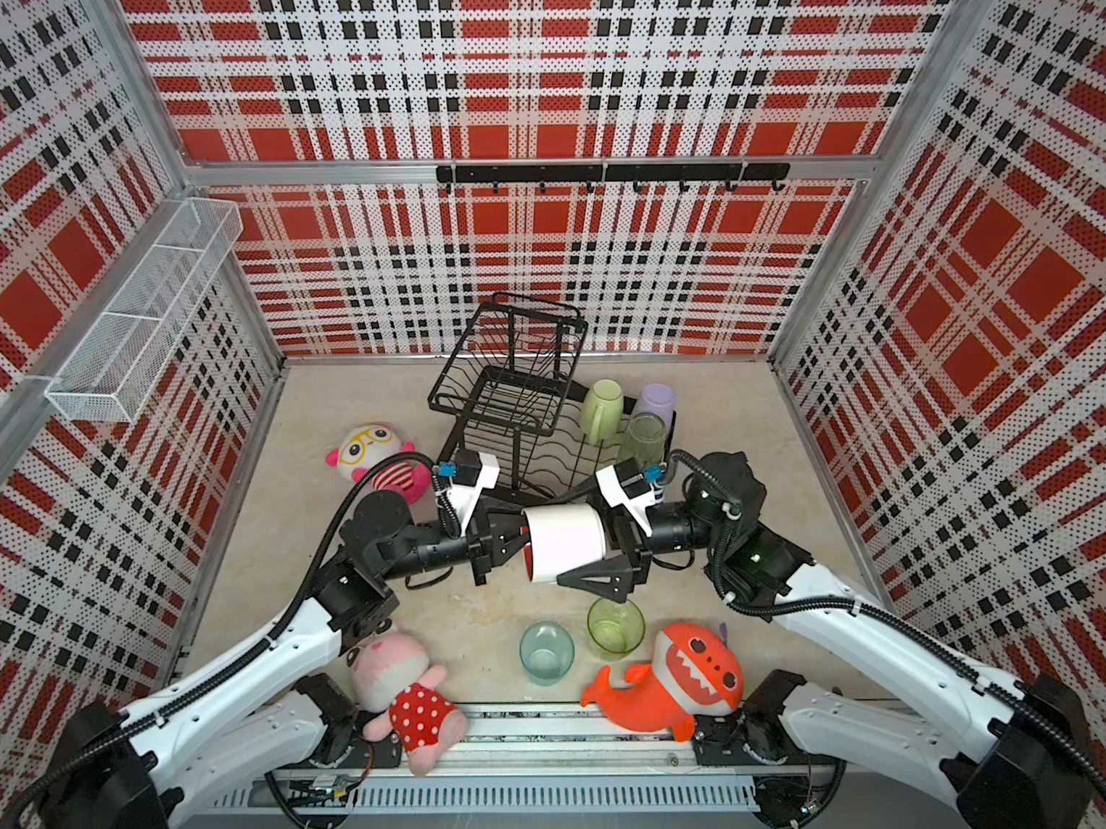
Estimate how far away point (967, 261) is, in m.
0.763
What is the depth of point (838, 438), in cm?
107.0
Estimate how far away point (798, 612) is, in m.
0.504
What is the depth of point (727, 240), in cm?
104.8
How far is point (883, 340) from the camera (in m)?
0.933
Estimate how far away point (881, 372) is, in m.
0.942
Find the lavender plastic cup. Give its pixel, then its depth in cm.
(658, 397), 96.2 cm
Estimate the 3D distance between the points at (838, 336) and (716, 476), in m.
0.727
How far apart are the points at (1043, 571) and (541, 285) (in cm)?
89.7
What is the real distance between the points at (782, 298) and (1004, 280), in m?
0.454
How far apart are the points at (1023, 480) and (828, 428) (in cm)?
41.5
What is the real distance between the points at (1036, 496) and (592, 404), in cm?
61.5
